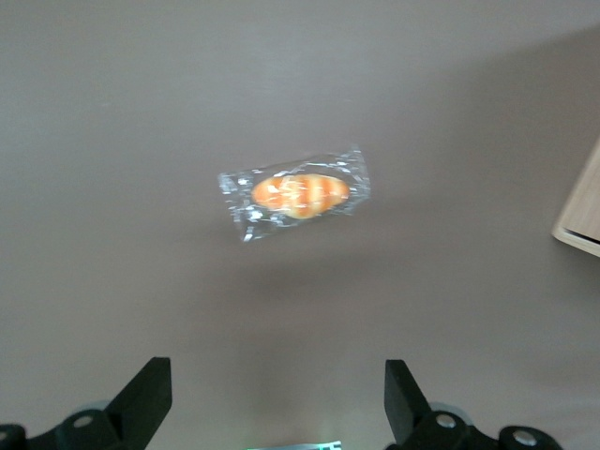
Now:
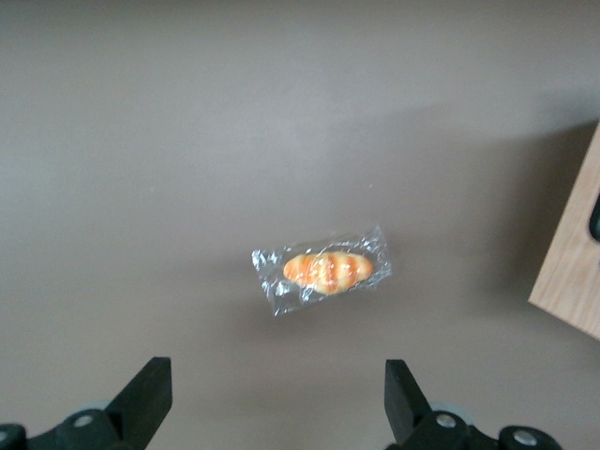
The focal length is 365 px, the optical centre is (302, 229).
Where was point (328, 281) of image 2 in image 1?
[301, 204]
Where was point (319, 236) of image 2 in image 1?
[291, 157]
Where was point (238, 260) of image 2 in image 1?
[205, 184]
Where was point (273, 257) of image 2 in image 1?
[241, 180]
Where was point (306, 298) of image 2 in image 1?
[278, 223]
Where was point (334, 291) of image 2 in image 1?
[307, 215]
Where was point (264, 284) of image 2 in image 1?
[232, 208]
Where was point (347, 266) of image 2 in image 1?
[320, 188]
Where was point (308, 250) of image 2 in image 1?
[280, 173]
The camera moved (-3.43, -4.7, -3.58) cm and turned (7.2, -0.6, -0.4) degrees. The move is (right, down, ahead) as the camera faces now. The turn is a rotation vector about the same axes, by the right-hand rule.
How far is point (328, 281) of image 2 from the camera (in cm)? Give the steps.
In image 1: (301, 204)
Lens distortion: small
Corrected for the turn = (301, 204) rotated by (-7.2, 0.6, 0.4) degrees = (305, 250)
Parallax in y = 250 - 281 = -31 px
Pixels from centre = 250 - 229 = 21 px
Depth = (focal length × move down - pixels from centre × move ahead) / parallax = (365 × (-4.7) - 21 × (-3.58)) / (-31) = (-1715.5 - (-75.18)) / (-31) = -1640.32 / (-31) = 52.9 cm
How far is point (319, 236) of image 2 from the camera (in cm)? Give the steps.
In image 1: (291, 157)
Lens distortion: small
Corrected for the turn = (291, 157) rotated by (-7.2, 0.6, 0.4) degrees = (295, 204)
Parallax in y = 204 - 236 = -32 px
Pixels from centre = 204 - 229 = -25 px
Depth = (focal length × move down - pixels from centre × move ahead) / parallax = (365 × (-4.7) - (-25) × (-3.58)) / (-32) = (-1715.5 - 89.5) / (-32) = -1805 / (-32) = 56.4 cm
